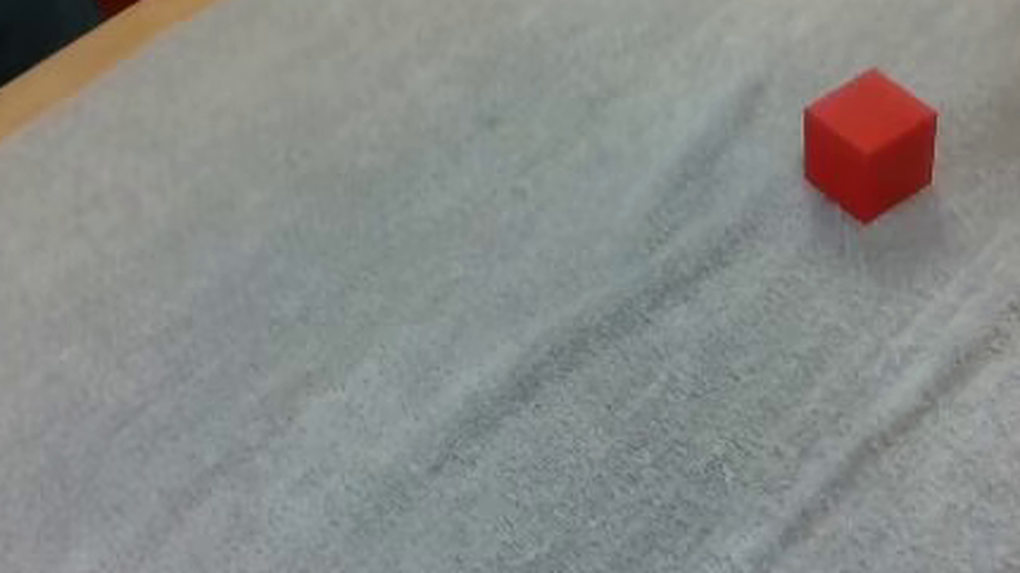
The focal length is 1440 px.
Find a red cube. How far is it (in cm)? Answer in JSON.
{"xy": [869, 136], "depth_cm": 60.7}
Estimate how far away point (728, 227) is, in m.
0.644
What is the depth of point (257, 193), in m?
0.688
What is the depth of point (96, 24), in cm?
87.2
